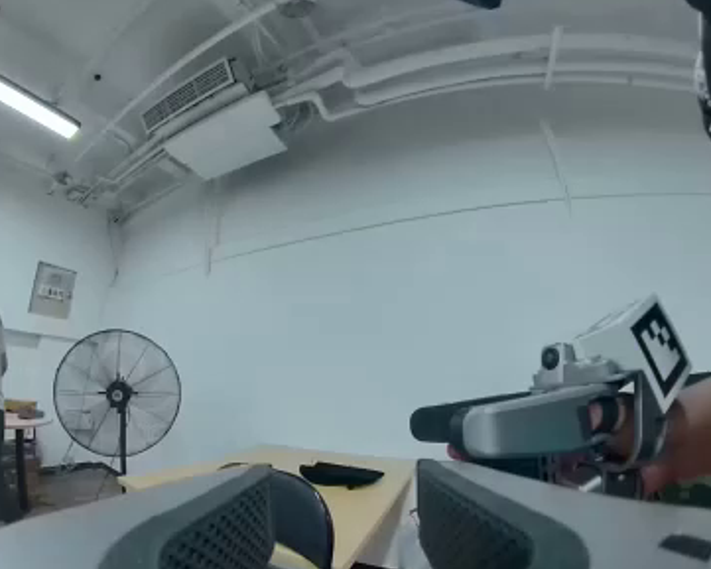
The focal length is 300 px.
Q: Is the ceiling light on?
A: Yes, it is lit.
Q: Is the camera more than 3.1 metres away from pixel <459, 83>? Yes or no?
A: no
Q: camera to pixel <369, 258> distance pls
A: 1.96 metres
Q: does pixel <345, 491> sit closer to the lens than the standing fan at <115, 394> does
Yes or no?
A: yes
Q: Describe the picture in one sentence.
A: A wide-angle view past gripper jaws shows a pale-walled room with a large fan, a light wooden table with a dark object on it, and a hand holding a gripper-like device on the right.
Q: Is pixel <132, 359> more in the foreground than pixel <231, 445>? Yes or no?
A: yes
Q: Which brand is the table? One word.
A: Unknown
